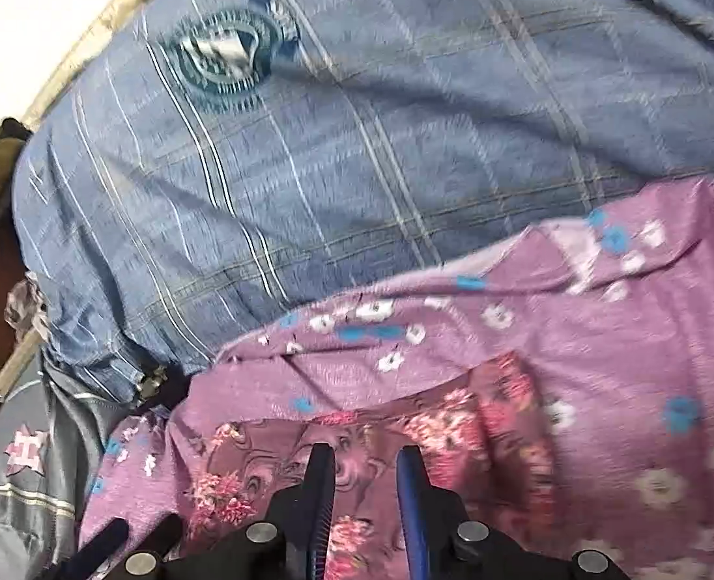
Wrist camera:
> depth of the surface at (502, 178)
303 millimetres or so.
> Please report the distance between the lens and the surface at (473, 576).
It's about 62 millimetres away.
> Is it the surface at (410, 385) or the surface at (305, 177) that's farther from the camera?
The surface at (305, 177) is more distant.
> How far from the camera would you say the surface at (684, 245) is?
Approximately 208 millimetres.
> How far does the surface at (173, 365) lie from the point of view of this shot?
Roughly 471 millimetres.
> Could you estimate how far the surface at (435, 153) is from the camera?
Approximately 313 millimetres.
